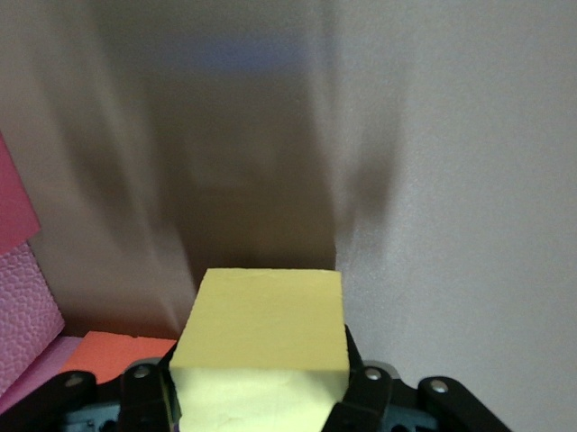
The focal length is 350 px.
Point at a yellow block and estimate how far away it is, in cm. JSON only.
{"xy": [259, 364], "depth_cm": 10.9}
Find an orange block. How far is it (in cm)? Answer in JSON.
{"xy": [105, 355], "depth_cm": 18.9}
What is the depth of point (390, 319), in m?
0.182
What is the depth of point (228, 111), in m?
0.141
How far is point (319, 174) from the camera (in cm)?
15.0
